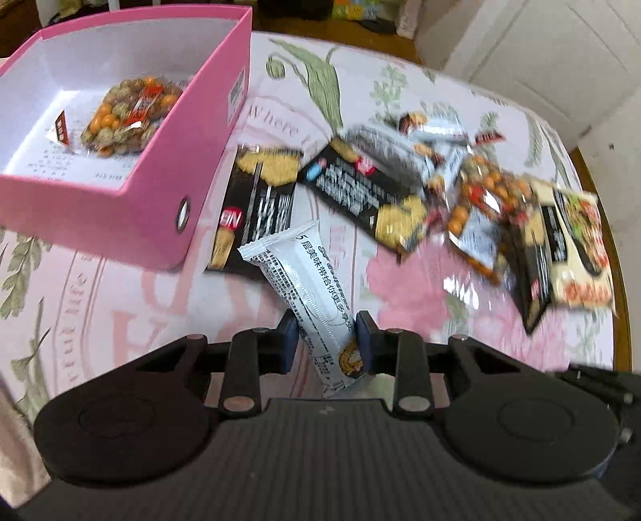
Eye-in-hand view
depth check: the spot at pixel <303, 231> vs the black cracker packet @ <256, 204>, which is farther
the black cracker packet @ <256, 204>

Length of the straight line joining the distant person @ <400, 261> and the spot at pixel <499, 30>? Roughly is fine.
I can't see the distant person here.

